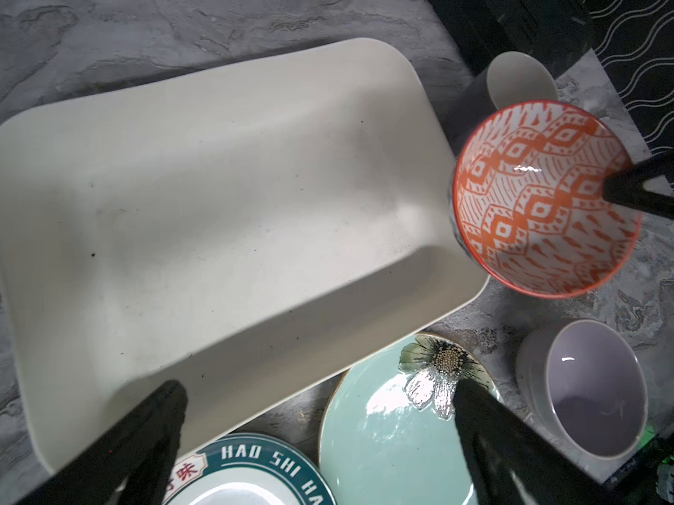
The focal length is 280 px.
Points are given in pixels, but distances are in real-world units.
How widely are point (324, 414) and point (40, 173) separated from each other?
1.089 ft

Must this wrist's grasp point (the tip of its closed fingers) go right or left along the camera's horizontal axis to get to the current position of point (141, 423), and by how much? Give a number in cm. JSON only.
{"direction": "left", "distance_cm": 4.6}

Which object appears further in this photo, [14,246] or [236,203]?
[236,203]

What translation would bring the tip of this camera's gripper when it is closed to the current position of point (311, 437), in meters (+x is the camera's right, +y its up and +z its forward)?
(-0.020, -0.118, 0.181)

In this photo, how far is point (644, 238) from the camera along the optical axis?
424 mm

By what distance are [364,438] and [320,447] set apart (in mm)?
52

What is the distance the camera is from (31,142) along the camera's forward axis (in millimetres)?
205

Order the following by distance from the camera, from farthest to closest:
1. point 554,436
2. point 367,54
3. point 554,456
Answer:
point 554,436 > point 367,54 > point 554,456

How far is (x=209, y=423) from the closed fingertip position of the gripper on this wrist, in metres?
0.174

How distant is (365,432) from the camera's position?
28.7 cm

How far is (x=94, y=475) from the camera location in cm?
6.0

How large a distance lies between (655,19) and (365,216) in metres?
0.545

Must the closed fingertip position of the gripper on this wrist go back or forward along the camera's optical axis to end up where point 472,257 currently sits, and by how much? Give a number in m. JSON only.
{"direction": "forward", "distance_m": 0.094}

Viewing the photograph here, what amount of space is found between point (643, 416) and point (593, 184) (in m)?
0.239

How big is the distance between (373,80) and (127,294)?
12.41 inches

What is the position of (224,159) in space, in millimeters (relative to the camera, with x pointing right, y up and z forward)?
(-122, 94, 292)

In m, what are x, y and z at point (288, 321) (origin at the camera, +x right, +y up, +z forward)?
(-0.050, -0.064, 0.286)

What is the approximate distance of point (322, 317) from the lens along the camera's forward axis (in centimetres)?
29.5

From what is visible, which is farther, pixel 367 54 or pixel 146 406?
pixel 367 54

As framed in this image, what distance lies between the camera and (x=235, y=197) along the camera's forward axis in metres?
0.290

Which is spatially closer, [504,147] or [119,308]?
[504,147]

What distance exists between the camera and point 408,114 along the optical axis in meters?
0.293

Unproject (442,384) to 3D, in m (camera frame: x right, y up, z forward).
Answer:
(0.109, -0.129, 0.312)

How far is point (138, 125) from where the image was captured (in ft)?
0.826

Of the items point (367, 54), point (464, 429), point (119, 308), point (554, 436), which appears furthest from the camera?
point (554, 436)

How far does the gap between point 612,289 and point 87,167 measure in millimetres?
632

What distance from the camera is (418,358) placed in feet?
0.999
